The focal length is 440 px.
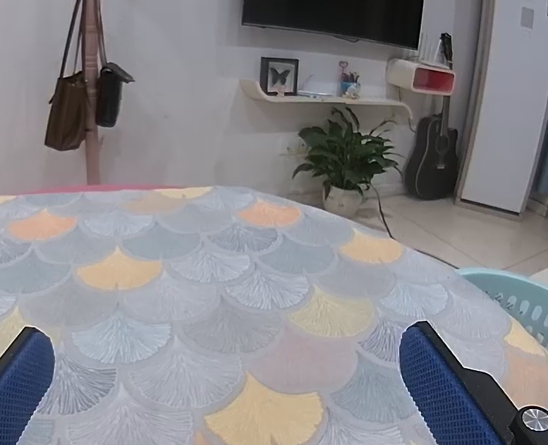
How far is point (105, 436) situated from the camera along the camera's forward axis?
0.171m

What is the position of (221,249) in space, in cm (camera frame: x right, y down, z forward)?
(-4.0, 2.0, 32.8)

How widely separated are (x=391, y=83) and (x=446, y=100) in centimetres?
49.7

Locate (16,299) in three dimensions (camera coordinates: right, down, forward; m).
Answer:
(-0.165, 0.051, 0.242)

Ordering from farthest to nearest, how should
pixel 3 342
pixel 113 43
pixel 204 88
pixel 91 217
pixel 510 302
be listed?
1. pixel 204 88
2. pixel 113 43
3. pixel 510 302
4. pixel 91 217
5. pixel 3 342

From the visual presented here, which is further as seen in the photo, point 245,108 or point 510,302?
point 245,108

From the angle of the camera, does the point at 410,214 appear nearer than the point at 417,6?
No

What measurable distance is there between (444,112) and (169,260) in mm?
2585

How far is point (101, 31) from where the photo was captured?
49.87 inches

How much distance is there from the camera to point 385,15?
1987mm

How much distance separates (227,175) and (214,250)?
5.606ft

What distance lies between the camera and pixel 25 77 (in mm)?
1383

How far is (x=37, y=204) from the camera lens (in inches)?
13.99

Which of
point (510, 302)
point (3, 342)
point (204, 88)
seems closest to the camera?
point (3, 342)

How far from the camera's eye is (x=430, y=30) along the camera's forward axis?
7.395ft

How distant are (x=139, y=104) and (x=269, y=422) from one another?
167.7cm

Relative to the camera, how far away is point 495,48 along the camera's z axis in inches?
86.01

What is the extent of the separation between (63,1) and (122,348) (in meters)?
1.583

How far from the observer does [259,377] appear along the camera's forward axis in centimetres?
22.0

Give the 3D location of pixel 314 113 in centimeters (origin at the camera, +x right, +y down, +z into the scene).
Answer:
(20.8, -53.4, 209.9)

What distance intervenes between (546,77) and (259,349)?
8.769 feet

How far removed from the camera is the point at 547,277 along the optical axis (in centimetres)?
104.9

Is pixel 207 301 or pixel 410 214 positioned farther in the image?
pixel 410 214
